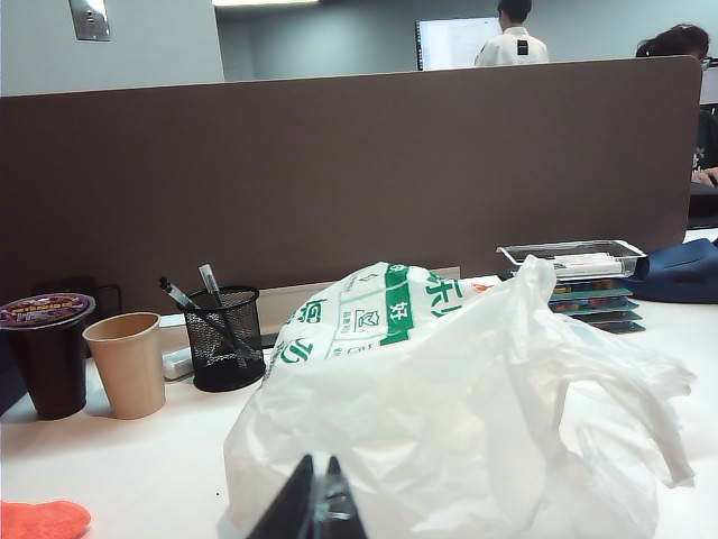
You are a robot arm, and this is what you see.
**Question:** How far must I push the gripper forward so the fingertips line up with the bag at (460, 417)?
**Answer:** 18.0 cm.

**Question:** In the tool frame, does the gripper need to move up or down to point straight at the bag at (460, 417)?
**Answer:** Down.

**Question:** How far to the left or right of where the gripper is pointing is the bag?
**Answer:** Right by 6.7 cm.

